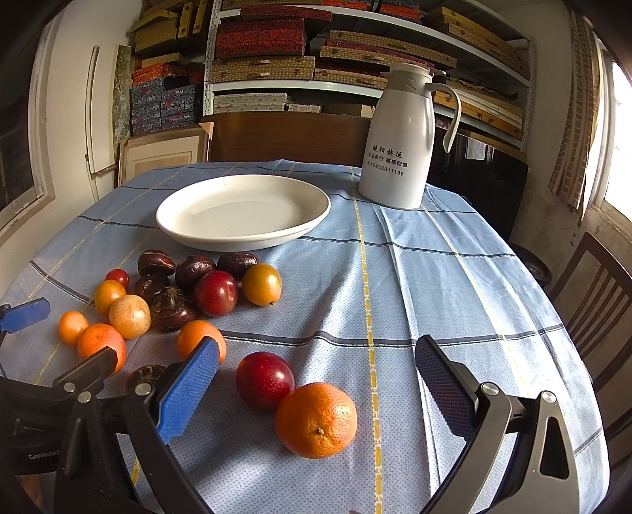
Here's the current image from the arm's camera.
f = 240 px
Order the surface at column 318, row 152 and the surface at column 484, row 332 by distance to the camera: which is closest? the surface at column 484, row 332
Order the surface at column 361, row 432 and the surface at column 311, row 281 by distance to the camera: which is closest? the surface at column 361, row 432
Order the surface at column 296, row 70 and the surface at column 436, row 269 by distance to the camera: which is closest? the surface at column 436, row 269
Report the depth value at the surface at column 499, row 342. Looks like 19.9 cm.
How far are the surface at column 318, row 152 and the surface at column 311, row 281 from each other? Around 105.9 cm.
